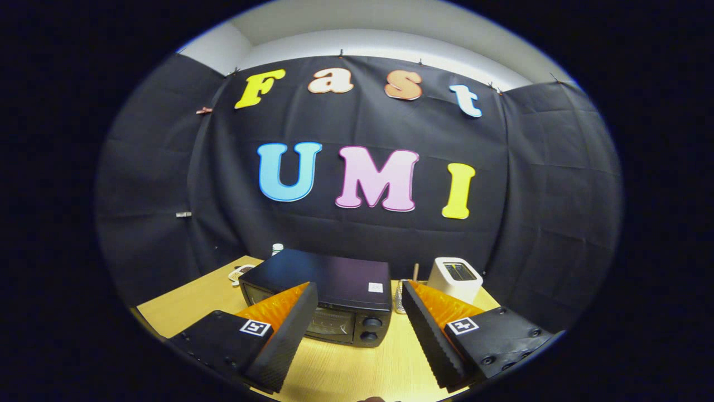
1. Tell me if the spot at [328, 291] is beyond 80 cm from the camera.
No.
2. Guess how far the spot at [379, 82] is from the lens. Tell me briefly.
Estimated at 74.4 cm.
3. the spot at [299, 171] or the spot at [427, 311] nearer to camera
Answer in a sentence.
It looks like the spot at [427, 311] is nearer.
